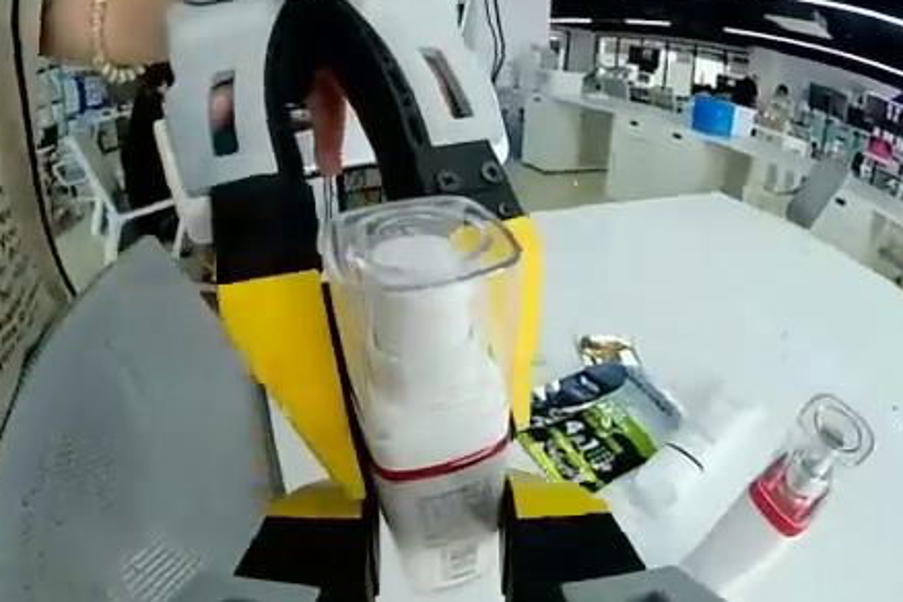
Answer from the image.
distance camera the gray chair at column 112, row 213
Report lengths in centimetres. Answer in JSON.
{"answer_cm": 122.6}
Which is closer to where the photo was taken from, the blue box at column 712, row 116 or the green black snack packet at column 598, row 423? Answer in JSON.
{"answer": "green black snack packet"}
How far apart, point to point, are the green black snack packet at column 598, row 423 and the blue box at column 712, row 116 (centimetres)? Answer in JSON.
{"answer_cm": 272.8}
